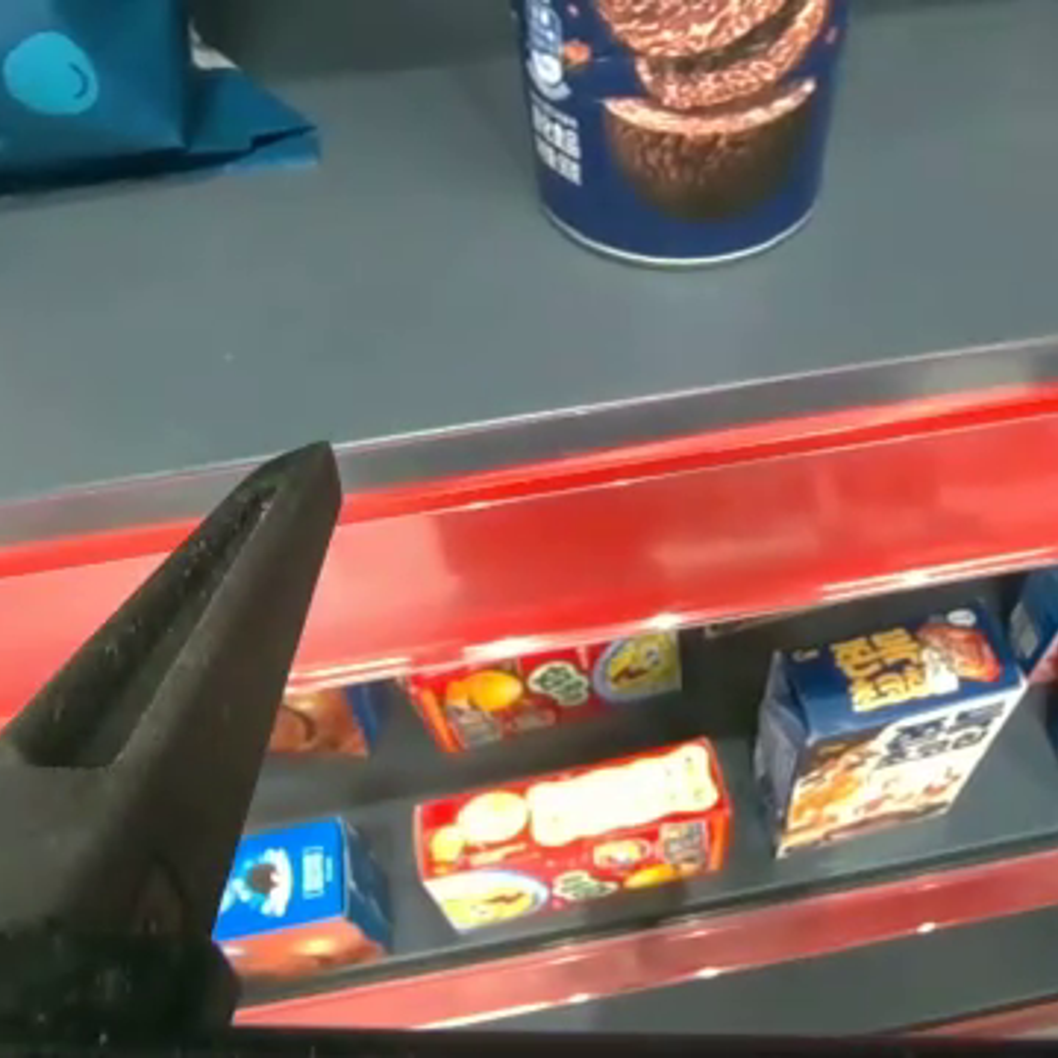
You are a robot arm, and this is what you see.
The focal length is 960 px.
If the photo were rotated 360 degrees, which side would the red shelf lip end up on, left or right?
(A) left
(B) right
Answer: B
From which side should air be blown at the red shelf lip to move it away from the photo's middle, right or left?
(A) right
(B) left
Answer: B
